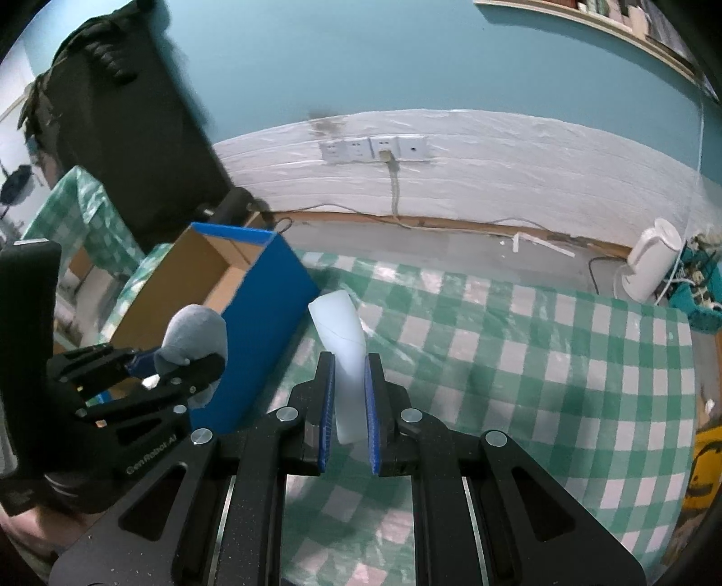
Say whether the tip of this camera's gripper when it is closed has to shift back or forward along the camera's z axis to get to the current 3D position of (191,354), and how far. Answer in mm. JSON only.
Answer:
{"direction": "forward", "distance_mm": 26}

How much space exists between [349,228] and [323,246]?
11.8cm

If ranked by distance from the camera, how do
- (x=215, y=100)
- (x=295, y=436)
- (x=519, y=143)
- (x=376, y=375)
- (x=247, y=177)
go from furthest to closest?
(x=247, y=177) → (x=215, y=100) → (x=519, y=143) → (x=376, y=375) → (x=295, y=436)

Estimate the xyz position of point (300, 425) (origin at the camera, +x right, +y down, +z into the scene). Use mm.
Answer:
(-14, 39, 75)

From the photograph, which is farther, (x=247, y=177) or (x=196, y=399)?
(x=247, y=177)

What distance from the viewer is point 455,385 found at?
27.1cm

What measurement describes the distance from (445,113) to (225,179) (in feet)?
2.985

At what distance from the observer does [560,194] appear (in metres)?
0.607

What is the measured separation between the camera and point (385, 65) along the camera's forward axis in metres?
0.520

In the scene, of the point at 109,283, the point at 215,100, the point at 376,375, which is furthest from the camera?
the point at 109,283

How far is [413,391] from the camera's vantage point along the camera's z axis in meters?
0.280

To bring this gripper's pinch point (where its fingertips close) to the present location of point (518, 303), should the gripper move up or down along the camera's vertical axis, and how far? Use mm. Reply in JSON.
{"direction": "up", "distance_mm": 24}

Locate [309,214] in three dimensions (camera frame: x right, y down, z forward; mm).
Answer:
(-161, -317, 1093)

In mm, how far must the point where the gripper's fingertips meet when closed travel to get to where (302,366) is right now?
194

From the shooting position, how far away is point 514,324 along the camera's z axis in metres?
0.281

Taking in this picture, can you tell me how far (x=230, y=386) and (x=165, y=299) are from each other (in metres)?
0.226

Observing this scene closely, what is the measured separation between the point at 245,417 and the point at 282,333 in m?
0.109

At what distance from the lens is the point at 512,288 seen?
29.3 cm

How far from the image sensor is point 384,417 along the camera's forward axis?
2.99 inches

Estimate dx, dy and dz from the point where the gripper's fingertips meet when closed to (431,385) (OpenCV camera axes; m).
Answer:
(0.087, 0.063, 0.149)

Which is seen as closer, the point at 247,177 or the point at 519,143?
the point at 519,143

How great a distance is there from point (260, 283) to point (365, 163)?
2.238 ft

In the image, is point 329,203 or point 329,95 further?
point 329,203

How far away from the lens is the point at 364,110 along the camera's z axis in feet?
2.148

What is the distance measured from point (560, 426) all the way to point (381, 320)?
0.250 m

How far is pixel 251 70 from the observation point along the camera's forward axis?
61.3 centimetres

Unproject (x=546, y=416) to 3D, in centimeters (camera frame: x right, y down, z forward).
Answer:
(21.1, 13.2, 22.1)
